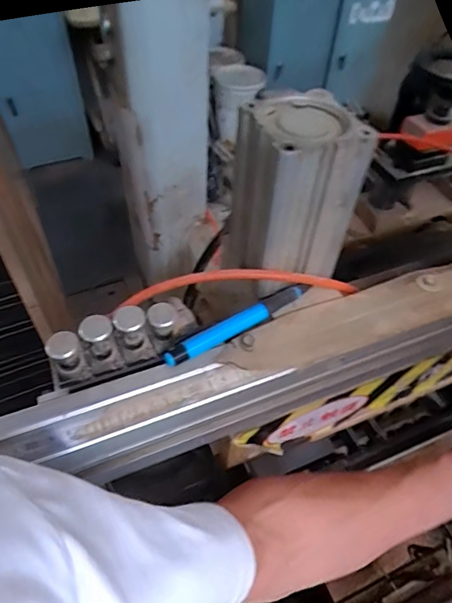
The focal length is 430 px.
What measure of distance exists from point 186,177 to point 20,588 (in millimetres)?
776

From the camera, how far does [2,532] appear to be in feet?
0.575

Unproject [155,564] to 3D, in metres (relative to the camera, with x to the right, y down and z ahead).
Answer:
(-0.038, 0.142, 0.233)

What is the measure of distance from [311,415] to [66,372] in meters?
0.217

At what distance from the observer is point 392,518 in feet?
1.277

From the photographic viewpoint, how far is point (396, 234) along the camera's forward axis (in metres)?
0.711

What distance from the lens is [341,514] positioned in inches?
14.23

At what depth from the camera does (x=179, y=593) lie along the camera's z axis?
240 mm

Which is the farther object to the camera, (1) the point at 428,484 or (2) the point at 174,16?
(2) the point at 174,16

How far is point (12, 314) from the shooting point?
66.9cm

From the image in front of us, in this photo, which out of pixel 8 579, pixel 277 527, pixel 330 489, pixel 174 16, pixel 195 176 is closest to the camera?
pixel 8 579

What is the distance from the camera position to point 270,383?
0.985 feet

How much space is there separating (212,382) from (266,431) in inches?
4.40

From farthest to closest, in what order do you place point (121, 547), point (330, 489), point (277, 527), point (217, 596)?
point (330, 489), point (277, 527), point (217, 596), point (121, 547)

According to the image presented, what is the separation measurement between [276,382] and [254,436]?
8.3cm

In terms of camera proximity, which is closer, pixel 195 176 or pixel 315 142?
pixel 315 142

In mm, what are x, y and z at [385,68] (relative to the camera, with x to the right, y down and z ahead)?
(418, -613, 1133)

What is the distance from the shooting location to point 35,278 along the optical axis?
77.9cm

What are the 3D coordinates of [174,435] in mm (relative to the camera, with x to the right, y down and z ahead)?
(-36, 94, 304)

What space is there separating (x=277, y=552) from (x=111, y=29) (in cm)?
68.4

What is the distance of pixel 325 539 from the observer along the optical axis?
13.81 inches

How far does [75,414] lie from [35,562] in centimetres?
9.4

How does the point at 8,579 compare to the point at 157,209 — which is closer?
the point at 8,579
